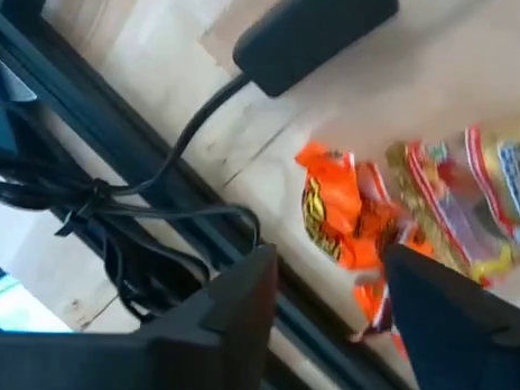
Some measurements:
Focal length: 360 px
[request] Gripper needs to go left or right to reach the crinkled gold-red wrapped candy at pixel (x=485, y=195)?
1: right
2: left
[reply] 1
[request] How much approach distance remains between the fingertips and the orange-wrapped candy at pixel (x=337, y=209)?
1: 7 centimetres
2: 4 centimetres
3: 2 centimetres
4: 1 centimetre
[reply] 2
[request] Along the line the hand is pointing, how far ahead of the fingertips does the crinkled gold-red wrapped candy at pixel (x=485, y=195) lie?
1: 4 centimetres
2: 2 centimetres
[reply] 1
